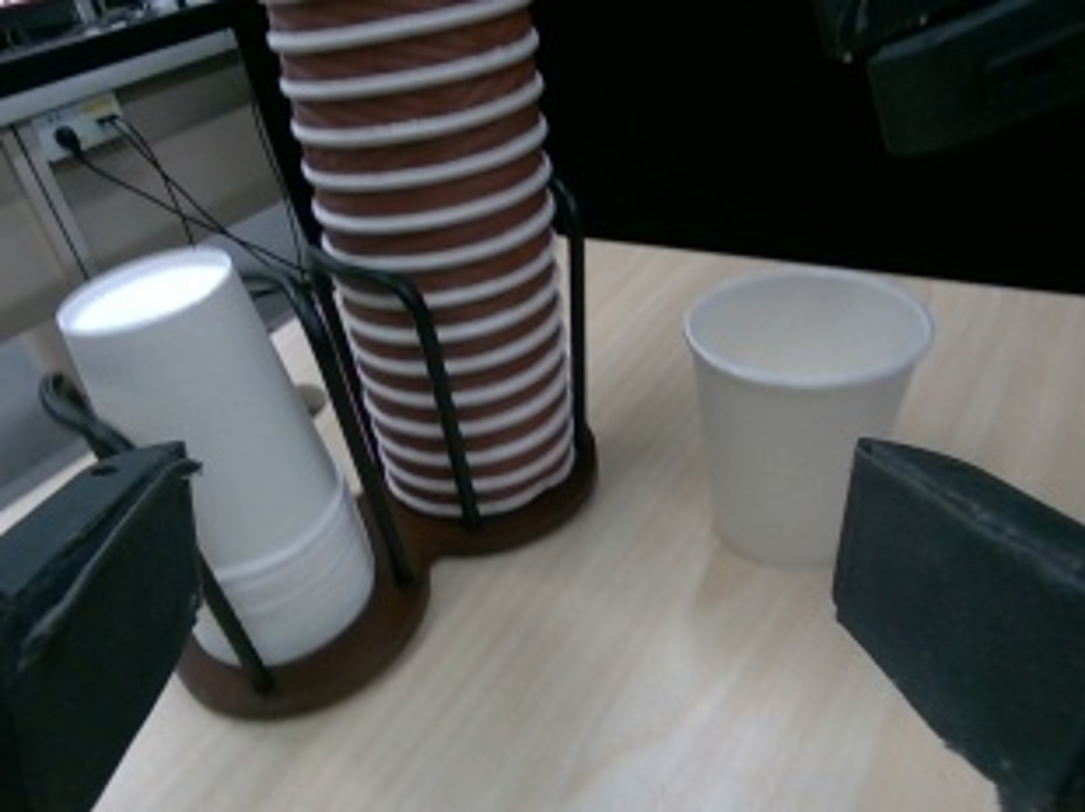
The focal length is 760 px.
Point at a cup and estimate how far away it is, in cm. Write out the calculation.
Location: (806, 337)
Endpoints: (717, 531), (835, 270)
Apparent size = √((835 − 717)² + (531 − 270)²) = 286 px
Physical size ≈ 10.6 cm
Distance from the camera = focal length × physical size / apparent size = 760 × 10.6 / 286 = 28.2 cm
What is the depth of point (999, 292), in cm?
40.0
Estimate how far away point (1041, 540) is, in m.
0.07
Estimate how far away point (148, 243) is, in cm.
159.5
